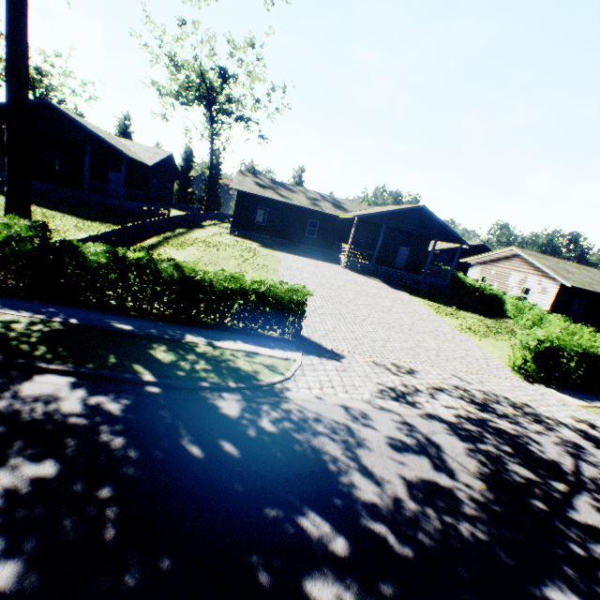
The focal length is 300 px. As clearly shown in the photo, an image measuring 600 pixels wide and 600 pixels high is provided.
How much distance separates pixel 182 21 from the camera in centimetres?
3206

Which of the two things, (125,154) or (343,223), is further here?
(343,223)

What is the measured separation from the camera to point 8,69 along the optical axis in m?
9.00

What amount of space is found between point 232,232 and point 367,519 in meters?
26.9

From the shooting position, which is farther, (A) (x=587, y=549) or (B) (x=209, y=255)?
(B) (x=209, y=255)

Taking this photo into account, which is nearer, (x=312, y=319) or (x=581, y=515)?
(x=581, y=515)

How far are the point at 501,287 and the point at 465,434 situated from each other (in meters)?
26.9

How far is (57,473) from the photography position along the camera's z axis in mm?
3982

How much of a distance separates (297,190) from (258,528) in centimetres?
3104

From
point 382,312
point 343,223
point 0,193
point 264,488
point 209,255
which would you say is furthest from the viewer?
point 343,223

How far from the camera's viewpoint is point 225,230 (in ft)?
116

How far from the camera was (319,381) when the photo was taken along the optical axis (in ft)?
26.6

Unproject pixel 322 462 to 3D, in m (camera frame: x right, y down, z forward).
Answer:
(0.39, 2.86, 5.28)

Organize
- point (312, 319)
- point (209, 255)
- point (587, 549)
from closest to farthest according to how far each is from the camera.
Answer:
point (587, 549) → point (312, 319) → point (209, 255)

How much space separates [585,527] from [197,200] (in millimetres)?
61261

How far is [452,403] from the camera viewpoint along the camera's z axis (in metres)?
8.67

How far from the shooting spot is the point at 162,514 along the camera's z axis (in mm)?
3803

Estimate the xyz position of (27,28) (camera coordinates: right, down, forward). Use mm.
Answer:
(-8149, -8121, 8977)

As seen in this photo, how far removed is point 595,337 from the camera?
18.4 m

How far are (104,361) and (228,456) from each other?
11.9 feet

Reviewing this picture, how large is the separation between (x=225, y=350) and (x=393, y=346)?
23.4 feet

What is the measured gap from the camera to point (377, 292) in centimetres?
2069

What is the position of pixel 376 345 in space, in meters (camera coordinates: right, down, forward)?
(3.05, 1.82, 11.98)
